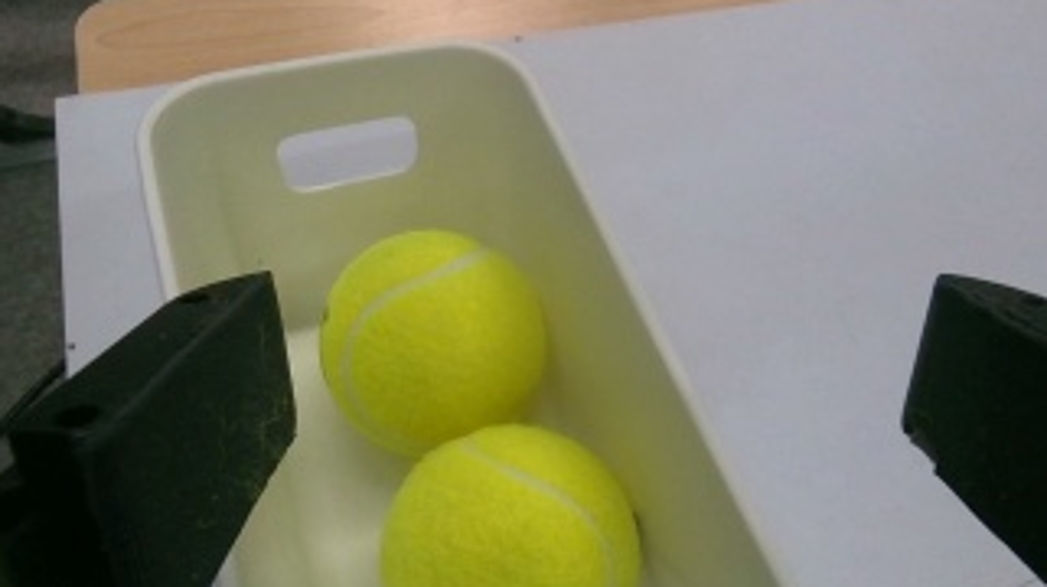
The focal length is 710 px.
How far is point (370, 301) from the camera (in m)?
0.20
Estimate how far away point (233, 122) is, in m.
0.19
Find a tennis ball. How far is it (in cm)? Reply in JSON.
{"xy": [510, 533], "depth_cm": 15.9}
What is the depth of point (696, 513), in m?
0.15
